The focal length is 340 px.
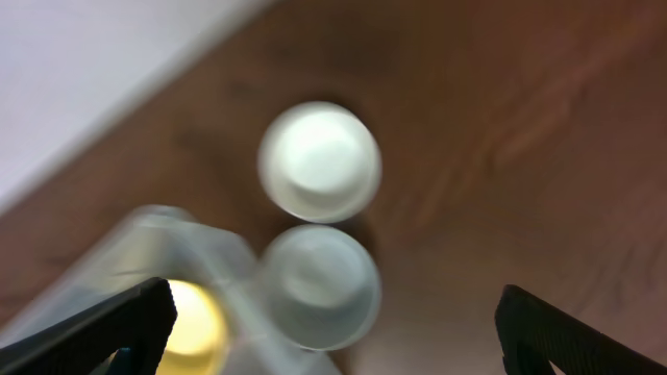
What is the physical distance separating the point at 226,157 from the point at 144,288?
13.24 inches

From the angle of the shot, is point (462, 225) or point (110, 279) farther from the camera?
point (110, 279)

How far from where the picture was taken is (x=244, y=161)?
40.1 cm

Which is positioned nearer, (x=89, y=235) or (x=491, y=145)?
(x=491, y=145)

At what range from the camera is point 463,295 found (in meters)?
0.344

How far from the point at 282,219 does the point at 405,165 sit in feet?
0.492

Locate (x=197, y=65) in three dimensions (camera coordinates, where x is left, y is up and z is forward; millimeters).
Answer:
(168, 153, 425)

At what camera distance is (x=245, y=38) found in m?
0.419

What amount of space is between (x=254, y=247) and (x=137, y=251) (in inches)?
6.01

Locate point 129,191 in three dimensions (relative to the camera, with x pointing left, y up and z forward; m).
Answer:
(0.252, -0.006, 0.422)

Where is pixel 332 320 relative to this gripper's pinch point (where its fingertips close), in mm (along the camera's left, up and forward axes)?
(-3, -110, 268)

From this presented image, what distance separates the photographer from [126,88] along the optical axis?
40.7 cm

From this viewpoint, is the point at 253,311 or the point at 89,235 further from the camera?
the point at 89,235

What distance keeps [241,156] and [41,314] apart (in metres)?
0.328

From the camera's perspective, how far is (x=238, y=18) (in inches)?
16.66

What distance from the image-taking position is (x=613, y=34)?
1.137ft

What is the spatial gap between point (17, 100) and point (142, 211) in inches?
6.43

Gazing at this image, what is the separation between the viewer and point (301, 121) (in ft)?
1.289

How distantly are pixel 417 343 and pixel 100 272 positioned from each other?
38.6 cm

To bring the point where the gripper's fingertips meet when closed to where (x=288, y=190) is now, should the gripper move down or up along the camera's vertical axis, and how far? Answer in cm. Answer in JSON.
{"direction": "up", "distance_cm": 3.0}

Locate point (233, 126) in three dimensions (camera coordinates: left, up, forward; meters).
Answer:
(0.117, 0.072, 0.408)

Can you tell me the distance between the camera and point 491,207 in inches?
13.70

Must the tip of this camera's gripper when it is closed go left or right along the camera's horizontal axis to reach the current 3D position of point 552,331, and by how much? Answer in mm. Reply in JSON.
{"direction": "right", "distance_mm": 48}

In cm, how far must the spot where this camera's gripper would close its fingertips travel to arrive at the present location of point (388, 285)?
27.9

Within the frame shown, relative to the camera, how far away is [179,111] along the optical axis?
42.3 cm
